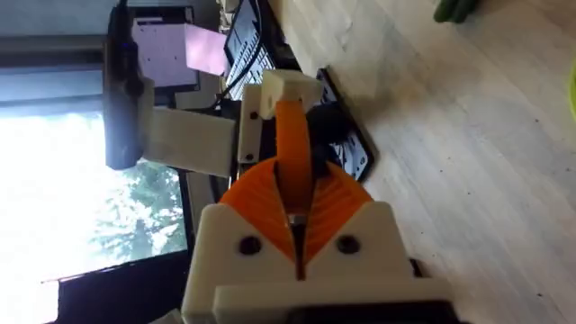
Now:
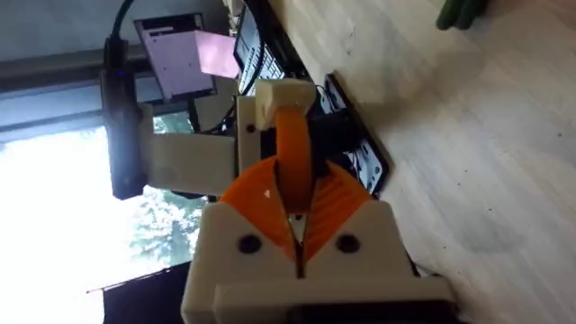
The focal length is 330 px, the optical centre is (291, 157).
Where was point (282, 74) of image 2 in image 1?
[272, 68]
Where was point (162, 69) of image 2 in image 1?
[146, 60]
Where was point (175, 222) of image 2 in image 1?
[139, 221]
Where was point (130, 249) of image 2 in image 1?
[89, 245]
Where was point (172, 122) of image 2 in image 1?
hidden
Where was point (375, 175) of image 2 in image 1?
[360, 165]
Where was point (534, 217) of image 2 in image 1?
[509, 199]
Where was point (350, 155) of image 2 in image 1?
[337, 146]
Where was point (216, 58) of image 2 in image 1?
[203, 53]
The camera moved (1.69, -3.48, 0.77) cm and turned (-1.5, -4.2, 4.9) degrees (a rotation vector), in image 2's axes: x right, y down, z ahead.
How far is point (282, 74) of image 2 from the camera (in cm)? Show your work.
Same point in image 1: (272, 68)
Lens distortion: small
Corrected for the turn = (272, 68) rotated by (1.5, 4.2, -4.9) degrees = (288, 60)
Disparity in y = 60 − 74 = -14 px
Pixels from centre = 60 − 157 = -97 px
Depth = (focal length × move down − pixels from centre × move ahead) ÷ disparity = (330 × (-3.48) − (-97) × 0.77) ÷ (-14) = (-1148.4 − (-74.69)) ÷ (-14) = -1073.71 ÷ (-14) = 76.7 cm
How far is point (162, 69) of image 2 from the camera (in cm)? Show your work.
Same point in image 1: (146, 60)
Lens distortion: small
Corrected for the turn = (146, 60) rotated by (1.5, 4.2, -4.9) degrees = (165, 65)
Disparity in y = 65 − 69 = -4 px, too small to triangulate
Depth ≈ 208.8 cm
